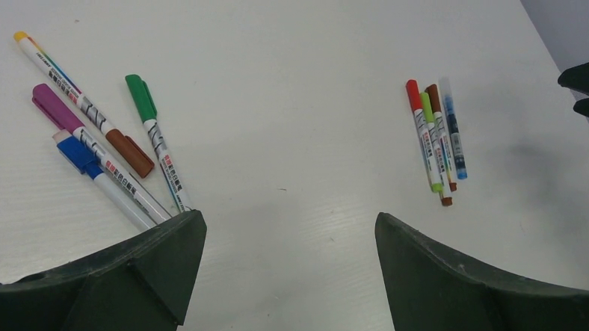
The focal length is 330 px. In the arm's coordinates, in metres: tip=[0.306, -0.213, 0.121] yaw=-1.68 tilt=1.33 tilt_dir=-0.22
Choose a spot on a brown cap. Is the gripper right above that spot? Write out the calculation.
Brown cap: pixel (128, 149)
Spot straight below the gripper: (237, 260)
Offset right in the image ~ -0.089 m
Offset up in the image ~ 0.072 m
Image right, in the arm's axes = (cos(yaw), sin(yaw)) = (cos(-1.68), sin(-1.68)) = (-0.109, -0.994)
Image up, in the arm's axes = (-sin(yaw), cos(yaw)) = (0.994, -0.109)
Move = offset right * image right + offset up * image up = -0.089 * (-0.109, -0.994) + 0.072 * (0.994, -0.109) = (0.081, 0.081) m
New position = tip + move = (0.306, -0.213) + (0.081, 0.081) = (0.387, -0.132) m
Distance to move = sqrt(0.081**2 + 0.081**2) = 0.115 m
Lined up (within 0.02 m)? 0.115 >= 0.02, so no
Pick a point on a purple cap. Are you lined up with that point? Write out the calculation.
Purple cap: pixel (53, 107)
Spot straight below the gripper: (237, 260)
Offset right in the image ~ -0.141 m
Offset up in the image ~ 0.093 m
Image right, in the arm's axes = (cos(yaw), sin(yaw)) = (cos(-1.68), sin(-1.68)) = (-0.109, -0.994)
Image up, in the arm's axes = (-sin(yaw), cos(yaw)) = (0.994, -0.109)
Move = offset right * image right + offset up * image up = -0.141 * (-0.109, -0.994) + 0.093 * (0.994, -0.109) = (0.108, 0.130) m
New position = tip + move = (0.306, -0.213) + (0.108, 0.130) = (0.414, -0.083) m
Distance to move = sqrt(0.108**2 + 0.130**2) = 0.169 m
Lined up (within 0.02 m)? 0.169 >= 0.02, so no
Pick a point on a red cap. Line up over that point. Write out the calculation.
Red cap: pixel (412, 84)
Spot straight below the gripper: (237, 260)
Offset right in the image ~ 0.190 m
Offset up in the image ~ 0.221 m
Image right, in the arm's axes = (cos(yaw), sin(yaw)) = (cos(-1.68), sin(-1.68)) = (-0.109, -0.994)
Image up, in the arm's axes = (-sin(yaw), cos(yaw)) = (0.994, -0.109)
Move = offset right * image right + offset up * image up = 0.190 * (-0.109, -0.994) + 0.221 * (0.994, -0.109) = (0.199, -0.213) m
New position = tip + move = (0.306, -0.213) + (0.199, -0.213) = (0.505, -0.426) m
Distance to move = sqrt(0.199**2 + (-0.213)**2) = 0.291 m
Lined up already (within 0.02 m)? 0.291 >= 0.02, so no
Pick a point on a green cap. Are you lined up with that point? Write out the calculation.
Green cap: pixel (137, 85)
Spot straight below the gripper: (237, 260)
Offset right in the image ~ -0.093 m
Offset up in the image ~ 0.128 m
Image right, in the arm's axes = (cos(yaw), sin(yaw)) = (cos(-1.68), sin(-1.68)) = (-0.109, -0.994)
Image up, in the arm's axes = (-sin(yaw), cos(yaw)) = (0.994, -0.109)
Move = offset right * image right + offset up * image up = -0.093 * (-0.109, -0.994) + 0.128 * (0.994, -0.109) = (0.137, 0.078) m
New position = tip + move = (0.306, -0.213) + (0.137, 0.078) = (0.443, -0.135) m
Distance to move = sqrt(0.137**2 + 0.078**2) = 0.158 m
Lined up (within 0.02 m)? 0.158 >= 0.02, so no
